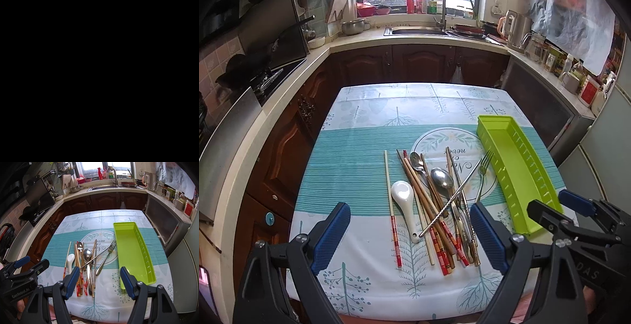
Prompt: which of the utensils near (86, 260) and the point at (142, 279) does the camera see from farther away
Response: utensils near (86, 260)

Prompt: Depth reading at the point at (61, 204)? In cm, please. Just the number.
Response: 71.9

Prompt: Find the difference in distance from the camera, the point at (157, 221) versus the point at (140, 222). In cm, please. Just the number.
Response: 18.2

